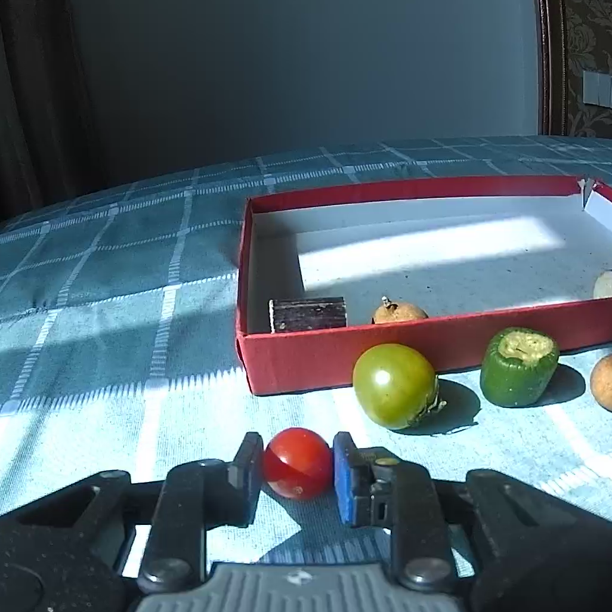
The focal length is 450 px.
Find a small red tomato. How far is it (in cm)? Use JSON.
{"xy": [299, 461], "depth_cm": 13.5}
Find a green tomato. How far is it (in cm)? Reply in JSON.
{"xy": [395, 383], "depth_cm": 16.1}
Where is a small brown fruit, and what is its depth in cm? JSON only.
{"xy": [392, 310], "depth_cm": 20.2}
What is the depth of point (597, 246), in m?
0.293
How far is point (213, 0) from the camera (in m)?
0.892
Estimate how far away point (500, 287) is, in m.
0.256
